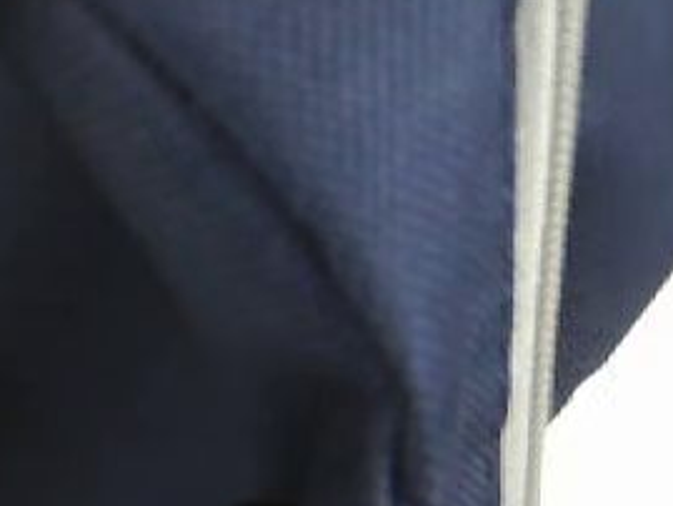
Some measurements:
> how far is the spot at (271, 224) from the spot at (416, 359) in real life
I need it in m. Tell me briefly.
distance from the spot at (416, 359) to the spot at (271, 224) is roughly 0.016 m
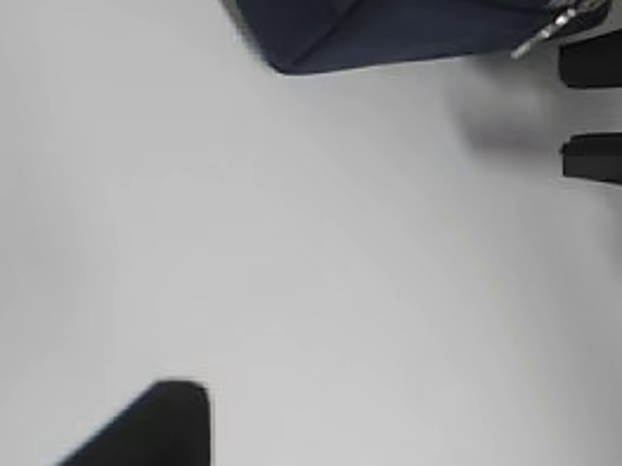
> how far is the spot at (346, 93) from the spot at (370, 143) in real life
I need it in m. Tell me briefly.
distance from the spot at (370, 143) to the spot at (346, 93) is roughly 0.021 m
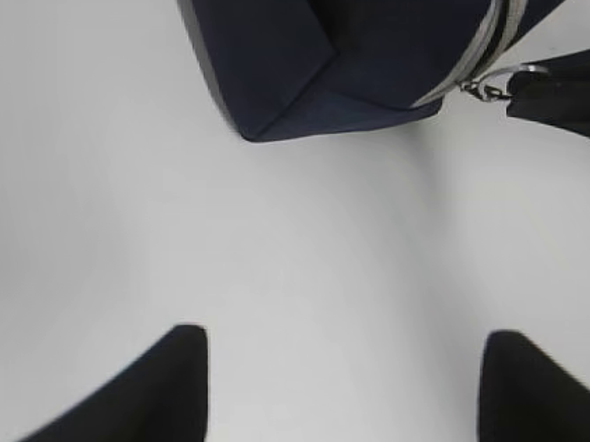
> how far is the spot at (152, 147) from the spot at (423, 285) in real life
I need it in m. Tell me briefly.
distance from the spot at (423, 285) to the spot at (152, 147) is roughly 0.189 m
